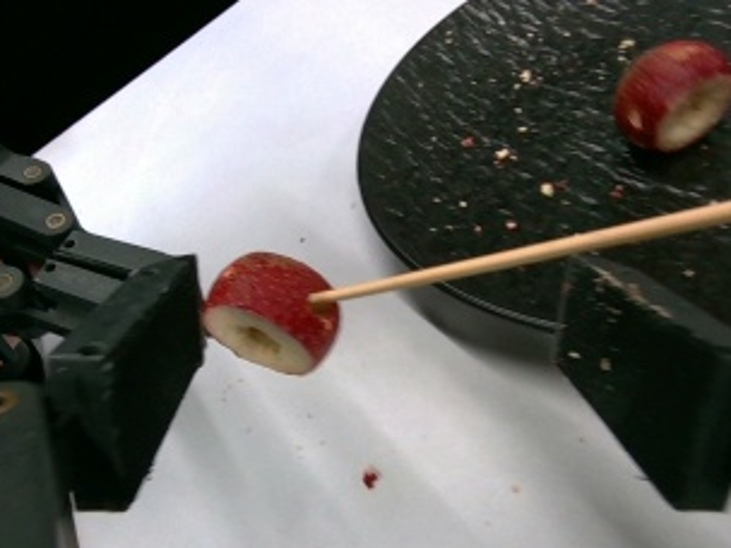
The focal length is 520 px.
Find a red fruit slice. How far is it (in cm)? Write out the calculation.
Pixel: (263, 320)
Endpoints: (213, 287), (334, 333)
Size in pixels = sqrt((334 - 213)^2 + (333 - 287)^2) = 129 px
Real size: about 2.8 cm
Distance = focal length * real size / size in pixels = 520 * 2.8 / 129 = 11.3 cm
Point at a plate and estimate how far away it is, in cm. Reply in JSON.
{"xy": [498, 169], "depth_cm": 18.9}
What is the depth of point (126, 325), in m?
0.073
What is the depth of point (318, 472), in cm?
15.8
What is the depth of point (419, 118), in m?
0.219
